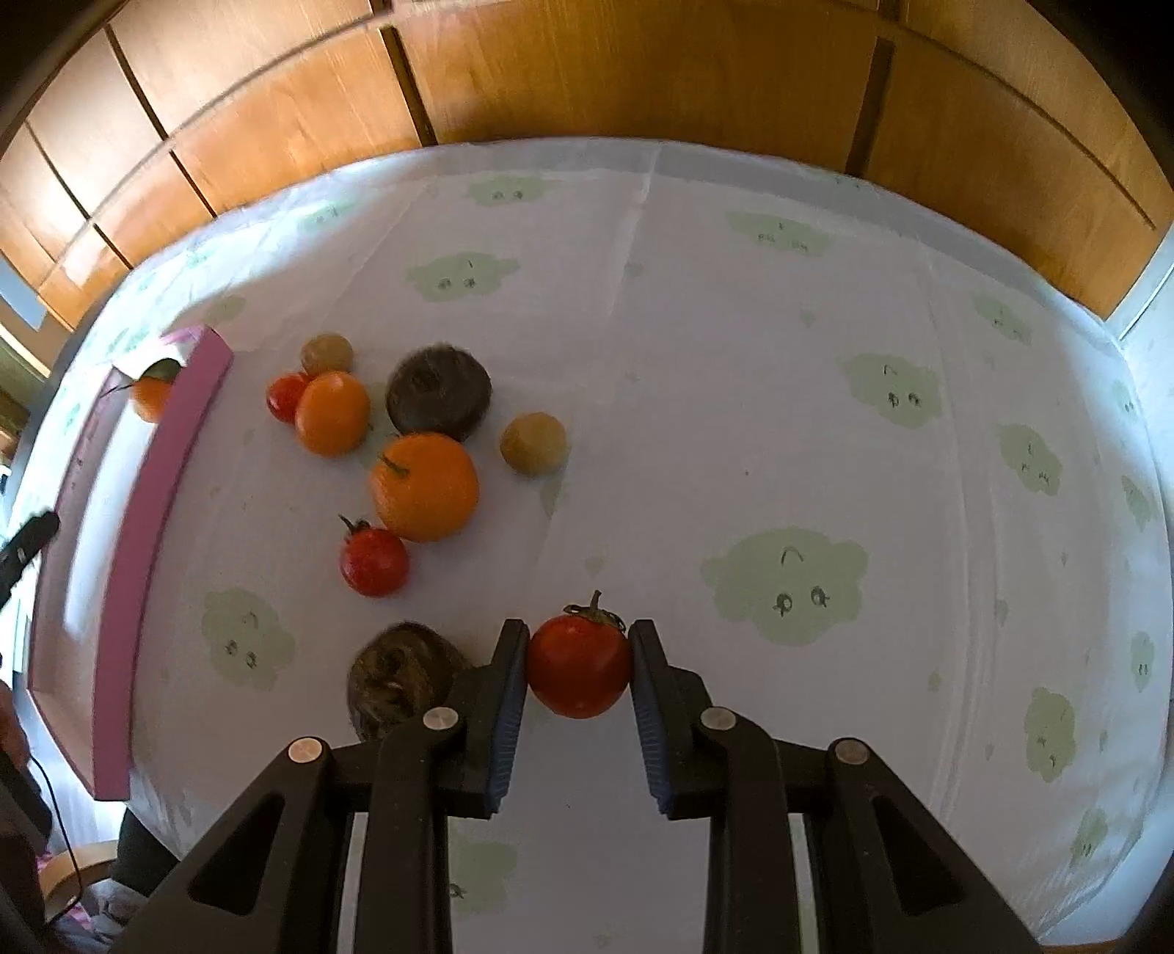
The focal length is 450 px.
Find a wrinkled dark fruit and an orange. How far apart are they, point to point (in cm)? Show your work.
Wrinkled dark fruit: at (401, 674), depth ~ 13.0 cm
Orange: at (425, 488), depth ~ 14.4 cm
Difference in the image plane ~ 6.0 cm
Depth difference = 14.4 - 13.0 = 1.4 cm
Total distance = sqrt(difference in the image plane**2 + depth difference**2) = sqrt(6.0**2 + 1.4**2) = 6.2 cm
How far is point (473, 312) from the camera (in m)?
0.210
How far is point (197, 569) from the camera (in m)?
0.172
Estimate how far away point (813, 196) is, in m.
0.233
